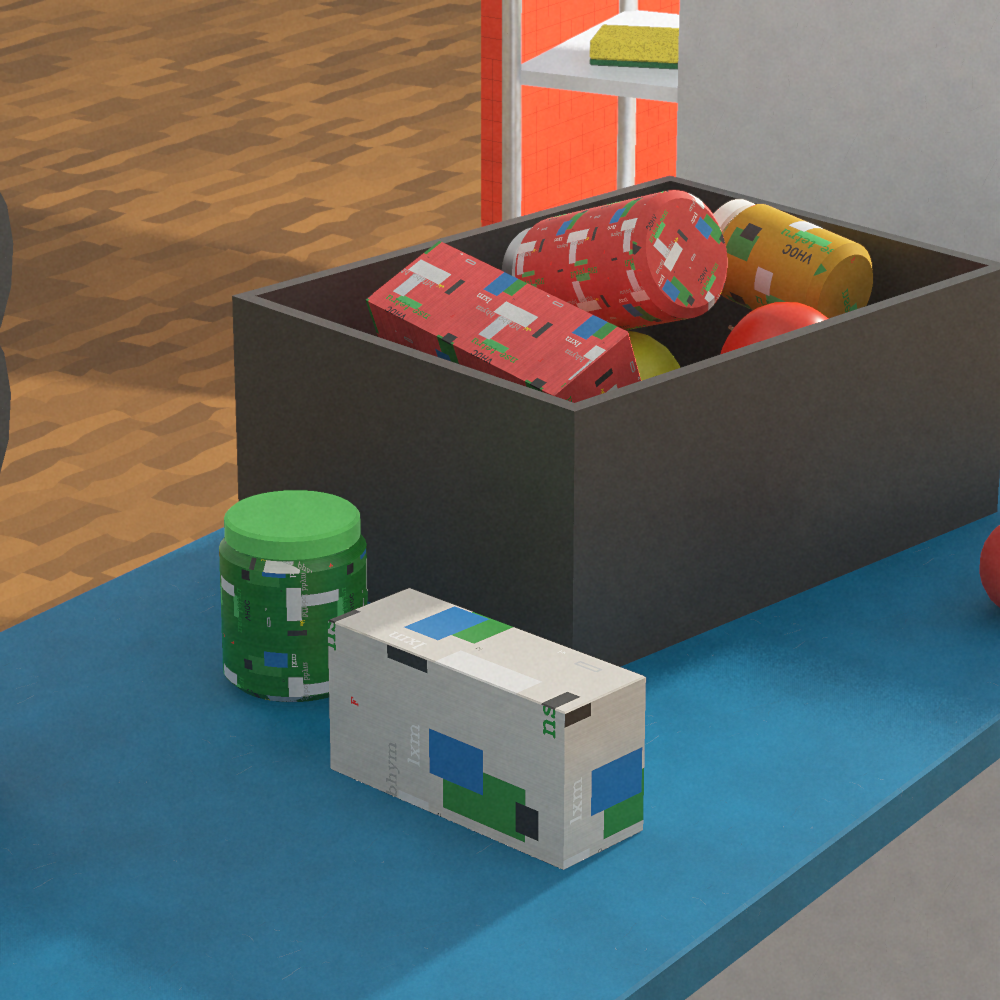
farther from lens, the point at (877,323) or the box at (488,726):
The point at (877,323)
the jar at (287,589) depth:
1.9 m
deeper of the point at (33,520) and the point at (682,631):
The point at (33,520)
